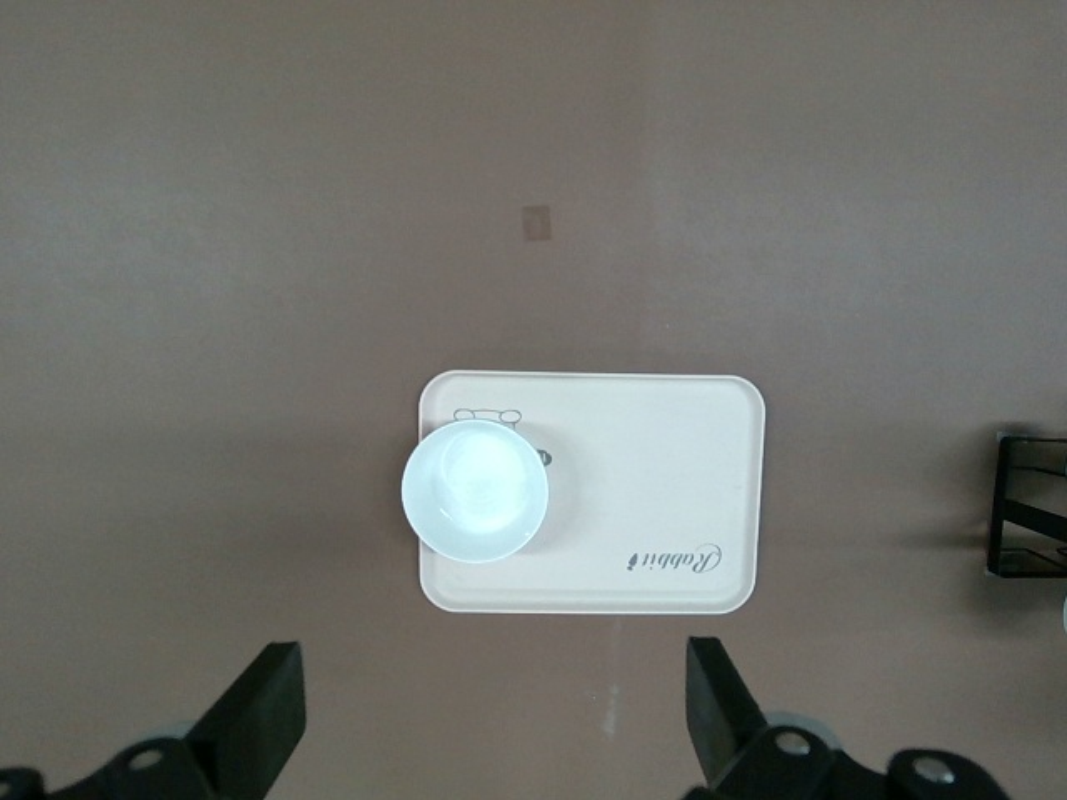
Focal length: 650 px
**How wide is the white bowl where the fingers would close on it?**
roughly 119 millimeters

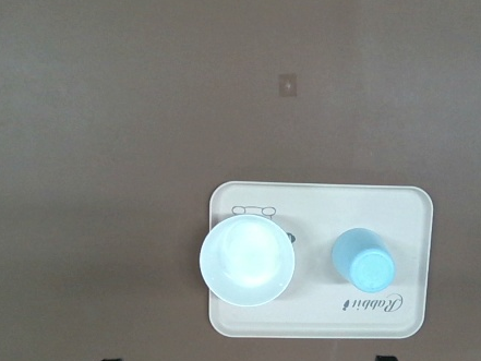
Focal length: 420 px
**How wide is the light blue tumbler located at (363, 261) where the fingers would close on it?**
roughly 70 millimeters

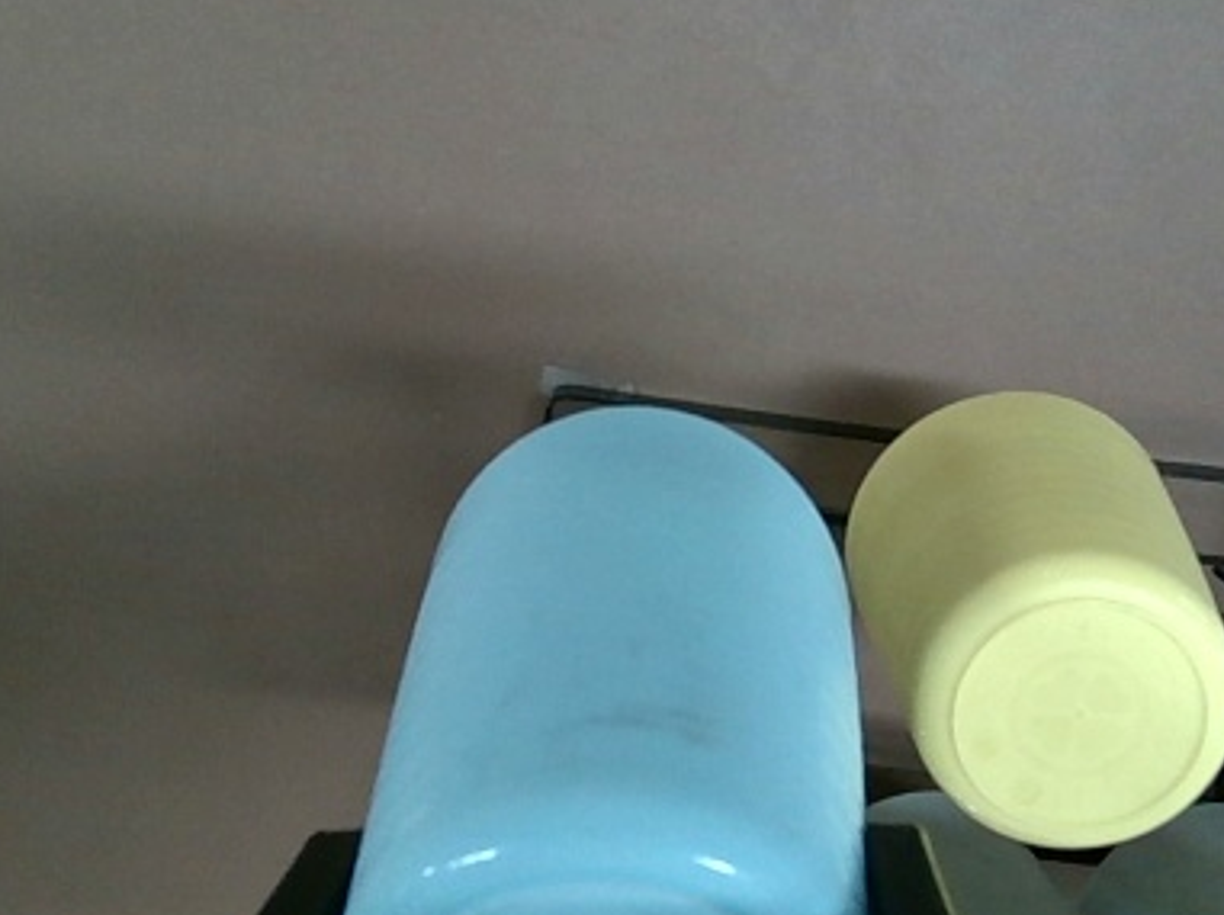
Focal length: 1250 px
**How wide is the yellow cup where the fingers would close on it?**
roughly 58 millimeters

